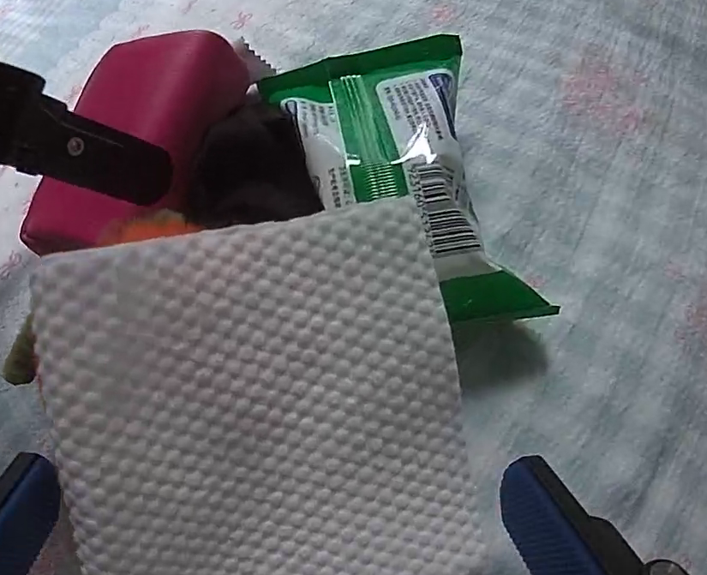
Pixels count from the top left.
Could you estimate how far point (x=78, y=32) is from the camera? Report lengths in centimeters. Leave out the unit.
31.1
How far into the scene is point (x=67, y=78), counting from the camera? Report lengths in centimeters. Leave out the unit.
28.1
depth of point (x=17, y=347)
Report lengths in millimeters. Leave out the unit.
128
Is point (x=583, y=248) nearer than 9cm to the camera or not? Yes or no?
No
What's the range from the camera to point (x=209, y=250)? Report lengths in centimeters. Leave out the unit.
10.8
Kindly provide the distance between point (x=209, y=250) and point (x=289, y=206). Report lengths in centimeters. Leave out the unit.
5.0
